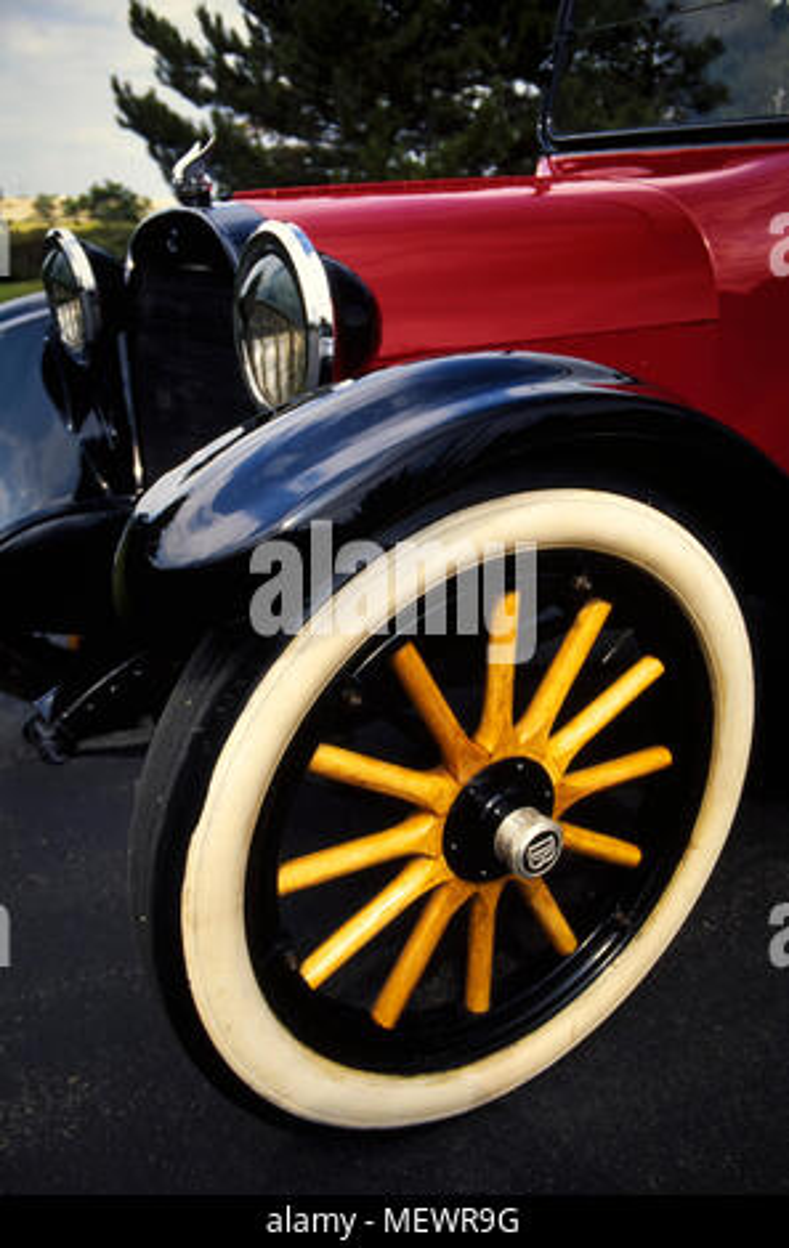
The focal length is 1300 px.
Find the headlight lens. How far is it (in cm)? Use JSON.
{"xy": [282, 314], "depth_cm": 170.9}
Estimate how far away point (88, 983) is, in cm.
187.2
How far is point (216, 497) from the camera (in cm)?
137.2
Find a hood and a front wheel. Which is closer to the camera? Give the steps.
Hood: at (508, 256), depth ≈ 181.5 cm
Front wheel: at (447, 813), depth ≈ 153.4 cm
Compare the depths: 153.4 < 181.5
Closer: front wheel
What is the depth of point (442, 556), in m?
1.364
